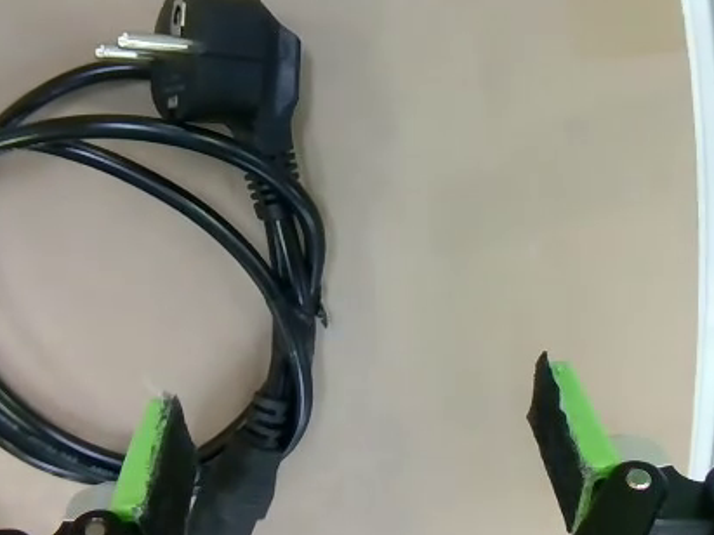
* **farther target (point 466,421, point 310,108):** Point 466,421.
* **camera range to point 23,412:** 0.21 m.
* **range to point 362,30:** 0.18 m.
